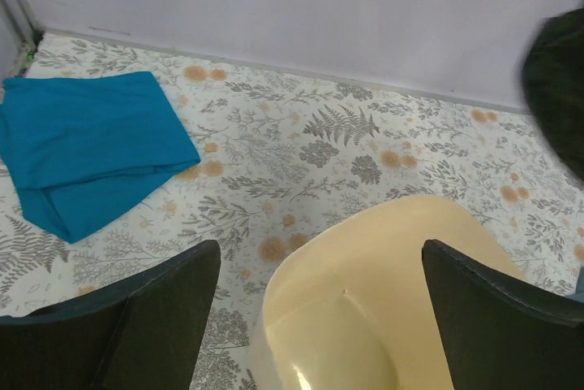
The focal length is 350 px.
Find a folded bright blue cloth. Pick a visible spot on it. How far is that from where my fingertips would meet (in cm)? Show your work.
Where the fingertips would meet: pixel (323, 242), depth ≈ 14.9 cm
Folded bright blue cloth: pixel (88, 138), depth ≈ 48.8 cm
Forward = object depth - fingertip depth = 48.8 - 14.9 = 33.9 cm
Right of the fingertips ≈ -33.7 cm
Down from the fingertips ≈ -10.4 cm
Distance = sqrt(forward^2 + right^2 + down^2) = sqrt(33.9^2 + (-33.7)^2 + (-10.4)^2) = 48.9 cm
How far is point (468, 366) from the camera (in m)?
0.10
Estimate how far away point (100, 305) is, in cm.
7.6
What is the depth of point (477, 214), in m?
0.66
